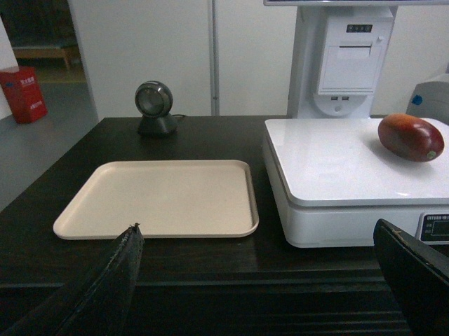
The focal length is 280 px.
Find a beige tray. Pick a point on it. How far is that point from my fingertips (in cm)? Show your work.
Where the fingertips would meet: pixel (256, 237), depth ≈ 10.0 cm
Beige tray: pixel (177, 199), depth ≈ 48.1 cm
Forward = object depth - fingertip depth = 48.1 - 10.0 = 38.1 cm
Right of the fingertips ≈ -10.1 cm
Down from the fingertips ≈ 2.0 cm
Distance = √(forward² + right² + down²) = √(38.1² + (-10.1)² + 2.0²) = 39.5 cm
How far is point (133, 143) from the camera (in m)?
0.683
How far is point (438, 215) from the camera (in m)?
0.342
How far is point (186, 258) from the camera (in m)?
0.373
